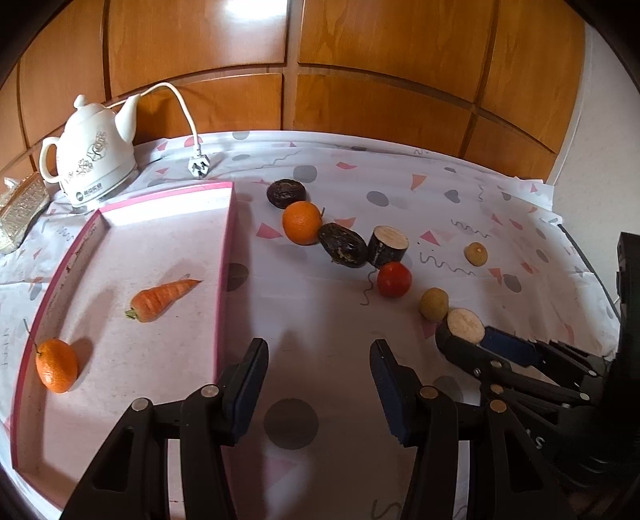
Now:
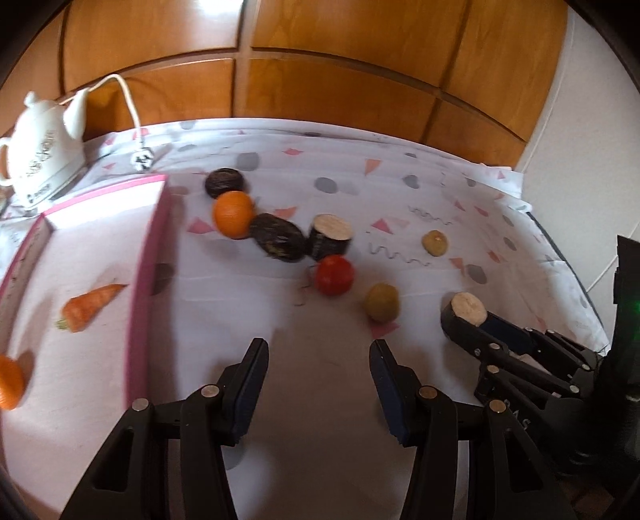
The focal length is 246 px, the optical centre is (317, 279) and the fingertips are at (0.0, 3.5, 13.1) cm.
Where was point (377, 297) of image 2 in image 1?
[430, 300]
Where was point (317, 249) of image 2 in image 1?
[376, 257]
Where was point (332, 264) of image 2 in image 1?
[392, 270]
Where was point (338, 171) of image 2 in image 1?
[387, 185]
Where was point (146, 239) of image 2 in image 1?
[224, 240]
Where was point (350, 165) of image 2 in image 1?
[398, 179]
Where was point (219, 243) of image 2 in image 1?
[287, 248]
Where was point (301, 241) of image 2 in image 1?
[363, 248]
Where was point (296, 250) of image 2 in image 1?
[359, 256]
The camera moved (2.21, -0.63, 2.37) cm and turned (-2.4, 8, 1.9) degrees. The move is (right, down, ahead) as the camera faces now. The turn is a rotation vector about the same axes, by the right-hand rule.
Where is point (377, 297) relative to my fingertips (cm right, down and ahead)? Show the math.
Match in image 1: (430, 300)
Lens distortion: too large to triangulate
Depth ≈ 16.3 cm
Right of the camera = (x - centre x) × depth / focal length = (377 - 317) × 16.3 / 246 = 4.0 cm
Down from the camera = (y - centre y) × depth / focal length = (297 - 279) × 16.3 / 246 = 1.2 cm
Offset = (right, down, depth) - fingertips = (4.0, 1.2, 16.3) - (0.0, 3.5, 13.1) = (4.0, -2.3, 3.2) cm
Between the fingers? no
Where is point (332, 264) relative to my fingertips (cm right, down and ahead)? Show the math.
Match in image 1: (392, 270)
Lens distortion: too large to triangulate
Depth ≈ 16.9 cm
Right of the camera = (x - centre x) × depth / focal length = (332 - 317) × 16.9 / 246 = 1.0 cm
Down from the camera = (y - centre y) × depth / focal length = (264 - 279) × 16.9 / 246 = -1.0 cm
Offset = (right, down, depth) - fingertips = (1.0, -1.0, 16.9) - (0.0, 3.5, 13.1) = (1.0, -4.5, 3.8) cm
Between the fingers? no
